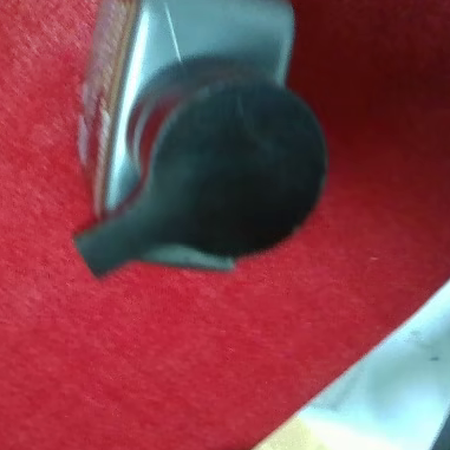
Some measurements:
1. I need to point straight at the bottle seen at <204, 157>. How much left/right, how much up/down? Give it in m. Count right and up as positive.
+0.007, +0.040
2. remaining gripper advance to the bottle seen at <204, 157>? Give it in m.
0.015
